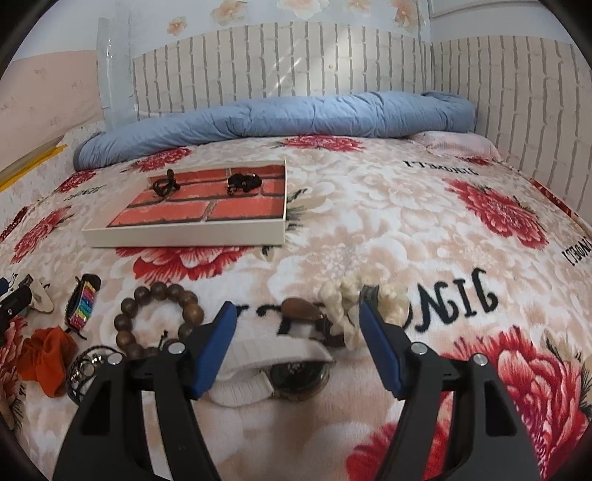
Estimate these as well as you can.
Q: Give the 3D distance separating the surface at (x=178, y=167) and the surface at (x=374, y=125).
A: 27.8 inches
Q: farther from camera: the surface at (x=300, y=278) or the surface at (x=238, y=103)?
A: The surface at (x=238, y=103)
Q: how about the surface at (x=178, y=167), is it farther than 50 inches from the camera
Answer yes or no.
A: No
